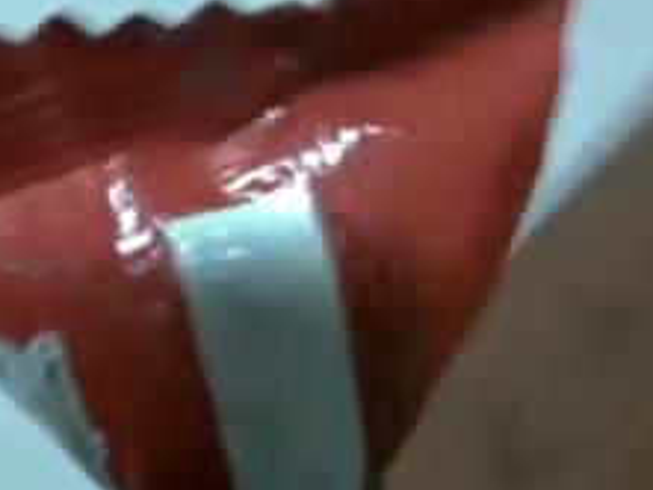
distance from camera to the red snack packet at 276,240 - 66 mm
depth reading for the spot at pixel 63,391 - 66 mm
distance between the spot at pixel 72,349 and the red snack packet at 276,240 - 16 mm
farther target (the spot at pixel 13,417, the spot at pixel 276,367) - the spot at pixel 13,417
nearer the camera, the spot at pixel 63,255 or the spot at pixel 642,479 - the spot at pixel 63,255
